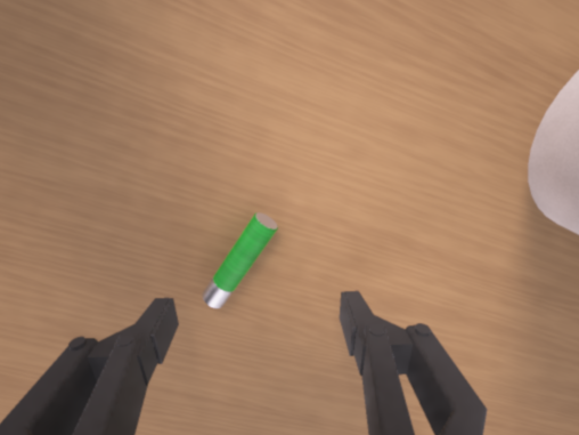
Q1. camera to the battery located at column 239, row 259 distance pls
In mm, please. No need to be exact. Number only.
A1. 111

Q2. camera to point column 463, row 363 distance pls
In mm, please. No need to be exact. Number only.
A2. 153

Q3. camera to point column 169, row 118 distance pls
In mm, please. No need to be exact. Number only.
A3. 99

